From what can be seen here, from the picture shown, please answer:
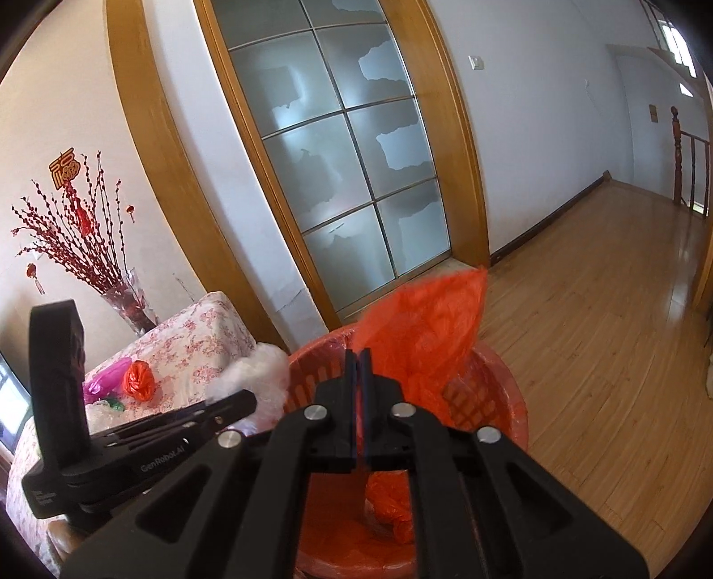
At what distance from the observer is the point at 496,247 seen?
155.4 cm

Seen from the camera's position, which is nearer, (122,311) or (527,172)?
(122,311)

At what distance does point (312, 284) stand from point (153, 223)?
676mm

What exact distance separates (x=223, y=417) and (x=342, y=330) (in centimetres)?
20.6

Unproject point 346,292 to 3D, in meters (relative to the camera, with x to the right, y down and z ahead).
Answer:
(-0.059, 0.019, 1.583)

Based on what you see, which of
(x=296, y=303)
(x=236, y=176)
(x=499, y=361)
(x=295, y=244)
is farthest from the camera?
(x=296, y=303)

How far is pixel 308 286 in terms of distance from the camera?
1109 millimetres

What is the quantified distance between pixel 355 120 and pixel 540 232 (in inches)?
60.51

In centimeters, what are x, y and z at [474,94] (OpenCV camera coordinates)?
(61.8, -102.1, 107.4)

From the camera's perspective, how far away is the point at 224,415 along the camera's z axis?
0.143 meters

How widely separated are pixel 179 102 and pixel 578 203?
9.850 feet

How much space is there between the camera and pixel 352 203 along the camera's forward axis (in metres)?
1.378

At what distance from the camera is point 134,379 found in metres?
0.293

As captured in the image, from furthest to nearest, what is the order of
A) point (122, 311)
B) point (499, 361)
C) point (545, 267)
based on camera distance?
point (545, 267) → point (122, 311) → point (499, 361)

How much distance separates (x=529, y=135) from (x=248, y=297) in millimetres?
1914

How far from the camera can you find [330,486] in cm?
30.5

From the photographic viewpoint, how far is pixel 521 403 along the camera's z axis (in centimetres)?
18.2

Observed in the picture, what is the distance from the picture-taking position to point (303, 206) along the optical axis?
1277 mm

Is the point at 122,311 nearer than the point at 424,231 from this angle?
Yes

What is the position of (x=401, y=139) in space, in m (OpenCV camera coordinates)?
(0.249, -0.824, 1.336)

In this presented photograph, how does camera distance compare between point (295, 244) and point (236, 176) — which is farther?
point (295, 244)

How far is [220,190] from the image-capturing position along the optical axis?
2.739ft

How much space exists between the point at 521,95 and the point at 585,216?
1.206m
